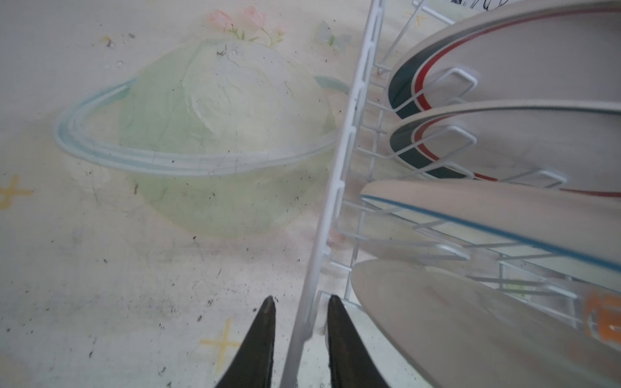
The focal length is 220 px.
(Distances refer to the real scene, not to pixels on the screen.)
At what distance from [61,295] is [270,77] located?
0.773 feet

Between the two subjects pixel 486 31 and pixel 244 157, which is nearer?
pixel 486 31

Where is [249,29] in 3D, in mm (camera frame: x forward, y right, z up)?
(242, -59, 163)

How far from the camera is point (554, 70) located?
0.11 m

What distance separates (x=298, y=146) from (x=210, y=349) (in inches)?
6.75

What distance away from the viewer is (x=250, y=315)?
0.560ft

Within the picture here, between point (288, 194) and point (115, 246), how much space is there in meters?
0.14

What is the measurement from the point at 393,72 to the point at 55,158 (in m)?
0.27

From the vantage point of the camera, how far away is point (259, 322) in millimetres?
77

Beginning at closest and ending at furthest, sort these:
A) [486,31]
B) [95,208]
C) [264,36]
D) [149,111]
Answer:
1. [486,31]
2. [95,208]
3. [149,111]
4. [264,36]

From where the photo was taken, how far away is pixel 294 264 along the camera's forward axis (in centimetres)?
18.8

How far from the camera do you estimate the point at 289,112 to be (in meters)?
0.23

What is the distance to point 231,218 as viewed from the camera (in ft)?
0.61

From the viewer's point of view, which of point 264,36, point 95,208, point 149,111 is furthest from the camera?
point 264,36

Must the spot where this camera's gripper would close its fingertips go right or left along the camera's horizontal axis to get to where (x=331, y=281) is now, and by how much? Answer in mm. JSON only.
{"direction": "right", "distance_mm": 26}

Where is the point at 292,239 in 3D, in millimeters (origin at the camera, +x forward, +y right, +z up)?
(193, -9, -44)

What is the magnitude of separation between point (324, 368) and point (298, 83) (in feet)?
0.82

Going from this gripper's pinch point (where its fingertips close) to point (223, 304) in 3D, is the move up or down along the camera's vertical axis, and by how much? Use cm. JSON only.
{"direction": "down", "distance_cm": 3.5}

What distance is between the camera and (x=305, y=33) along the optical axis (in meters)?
0.26

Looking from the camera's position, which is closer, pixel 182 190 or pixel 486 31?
pixel 486 31

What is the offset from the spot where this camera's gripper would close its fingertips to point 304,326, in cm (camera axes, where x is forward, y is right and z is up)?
(-0.3, 0.2, -0.4)

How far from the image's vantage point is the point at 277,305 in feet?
0.58

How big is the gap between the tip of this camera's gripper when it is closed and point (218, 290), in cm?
10.3

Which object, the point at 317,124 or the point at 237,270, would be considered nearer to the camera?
the point at 237,270

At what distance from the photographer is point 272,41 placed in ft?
0.80

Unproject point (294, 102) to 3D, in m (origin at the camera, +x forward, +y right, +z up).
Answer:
(0.230, -0.008, 0.084)

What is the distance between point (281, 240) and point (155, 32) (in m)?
0.23
